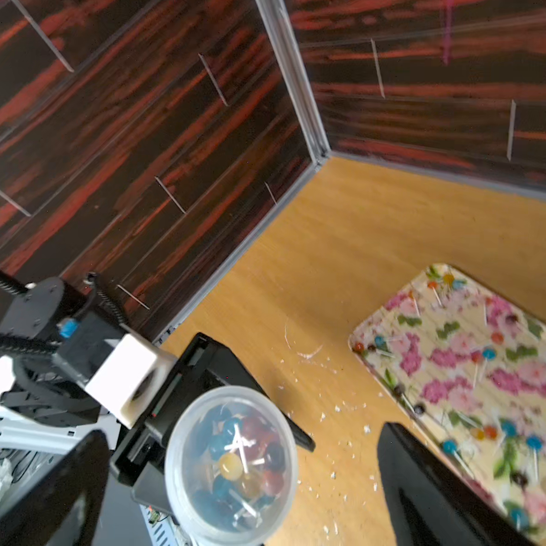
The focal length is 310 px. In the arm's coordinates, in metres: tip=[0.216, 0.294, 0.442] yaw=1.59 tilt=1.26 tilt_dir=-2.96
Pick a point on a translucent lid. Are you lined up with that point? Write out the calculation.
Translucent lid: pixel (231, 456)
Spot straight below the gripper: (294, 476)
Error right in the picture ≈ -0.026 m
Error up in the picture ≈ 0.007 m
Picture right, in the arm's axes = (cos(yaw), sin(yaw)) = (cos(1.59), sin(1.59)) = (-0.019, 1.000)
Picture up, in the arm's axes = (-sin(yaw), cos(yaw)) = (-1.000, -0.019)
Move = error right × picture right + error up × picture up = -0.026 × (-0.019, 1.000) + 0.007 × (-1.000, -0.019) = (-0.007, -0.026) m
New position = tip + move = (0.216, 0.294) + (-0.007, -0.026) = (0.209, 0.268) m
Distance to move = √((-0.007)² + (-0.026)²) = 0.027 m
Lined up (within 0.02 m)? 0.027 ≥ 0.02, so no
